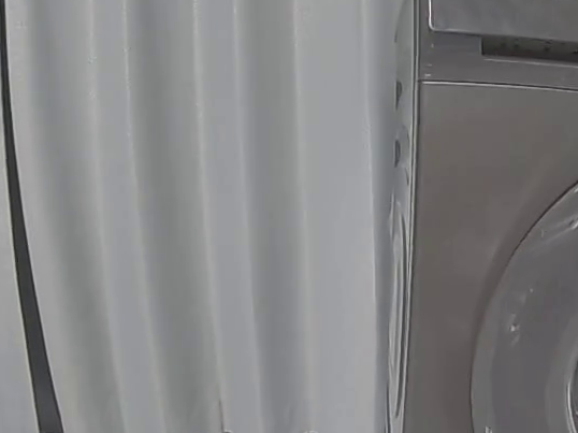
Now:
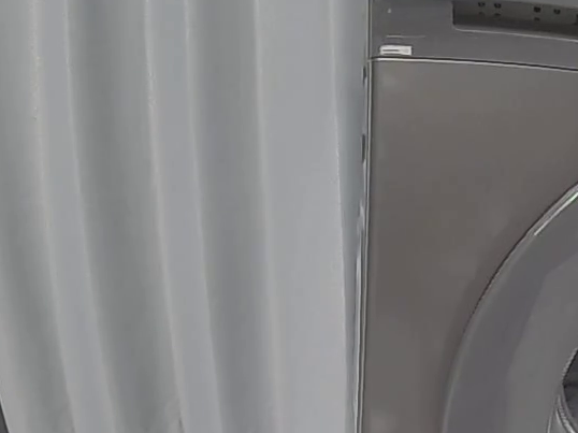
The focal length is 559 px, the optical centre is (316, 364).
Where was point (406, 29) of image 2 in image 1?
[445, 61]
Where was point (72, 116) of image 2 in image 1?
[129, 122]
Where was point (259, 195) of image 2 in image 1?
[297, 194]
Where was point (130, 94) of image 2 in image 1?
[181, 102]
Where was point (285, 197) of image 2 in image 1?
[321, 196]
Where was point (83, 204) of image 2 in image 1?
[138, 202]
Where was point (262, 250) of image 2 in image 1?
[300, 245]
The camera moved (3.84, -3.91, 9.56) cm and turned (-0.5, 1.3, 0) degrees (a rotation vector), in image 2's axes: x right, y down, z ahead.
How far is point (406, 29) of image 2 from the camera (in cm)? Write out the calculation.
In image 1: (445, 61)
Lens distortion: too large to triangulate
Estimated depth ≈ 32.1 cm
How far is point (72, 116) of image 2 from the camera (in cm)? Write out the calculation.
In image 1: (129, 122)
Lens distortion: too large to triangulate
Estimated depth ≈ 80.4 cm
